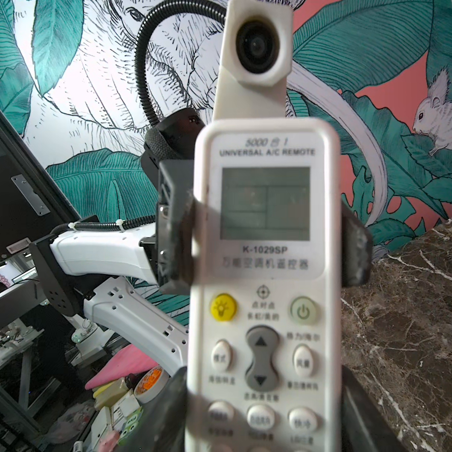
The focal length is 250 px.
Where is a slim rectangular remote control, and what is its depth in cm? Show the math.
Location: (263, 358)
Opposite edges: (193, 284), (340, 286)
Apparent size = sqrt((340 - 193)^2 + (286 - 284)^2) = 147 px
Real size ≈ 4.5 cm
Depth = focal length * real size / apparent size = 250 * 4.5 / 147 = 7.7 cm
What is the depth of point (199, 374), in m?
0.077
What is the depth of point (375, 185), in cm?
64.9
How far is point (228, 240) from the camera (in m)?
0.079
